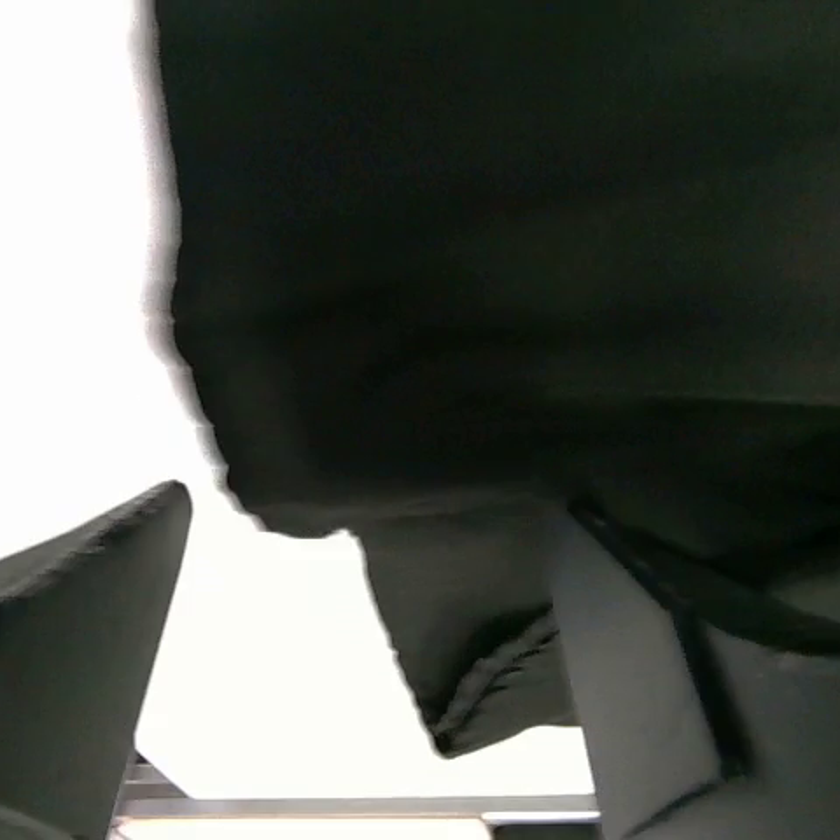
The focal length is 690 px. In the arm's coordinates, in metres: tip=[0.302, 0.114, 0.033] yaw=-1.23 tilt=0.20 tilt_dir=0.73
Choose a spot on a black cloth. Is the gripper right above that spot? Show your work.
Black cloth: at (518, 254)
Spot straight below the gripper: (373, 445)
Offset right in the picture ≈ 0.028 m
Offset up in the picture ≈ 0.049 m
Picture right, in the arm's axes = (cos(yaw), sin(yaw)) = (cos(-1.23), sin(-1.23)) = (0.334, -0.942)
Picture up, in the arm's axes = (-sin(yaw), cos(yaw)) = (0.942, 0.334)
Move = offset right × picture right + offset up × picture up = 0.028 × (0.334, -0.942) + 0.049 × (0.942, 0.334) = (0.056, -0.010) m
Target = tip + move = (0.302, 0.114) + (0.056, -0.010) = (0.358, 0.104) m
Distance to move = √(0.056² + (-0.010)²) = 0.057 m
Lined up (within 0.02 m)? 0.057 ≥ 0.02, so no
